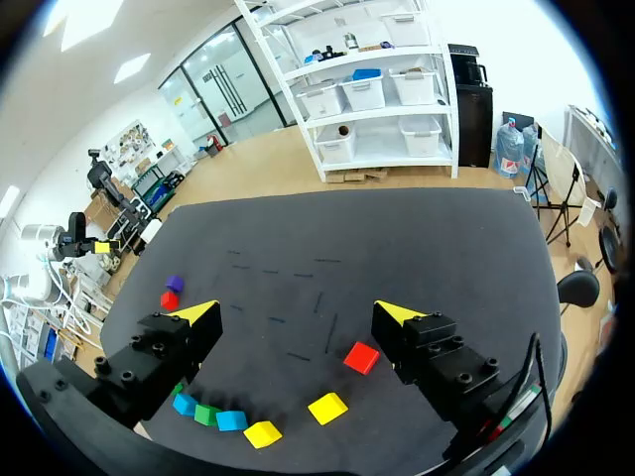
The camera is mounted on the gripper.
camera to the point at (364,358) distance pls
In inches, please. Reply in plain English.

It's 7.7 inches away.

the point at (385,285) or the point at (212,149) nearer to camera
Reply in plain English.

The point at (385,285) is closer to the camera.

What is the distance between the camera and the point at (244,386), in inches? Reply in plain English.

9.4 inches.

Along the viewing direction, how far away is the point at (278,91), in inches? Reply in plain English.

107.9 inches from the camera.

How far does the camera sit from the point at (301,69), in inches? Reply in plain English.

The point at (301,69) sits about 43.5 inches away.

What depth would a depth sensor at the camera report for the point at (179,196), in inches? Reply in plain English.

It's roughly 125.0 inches from the lens.

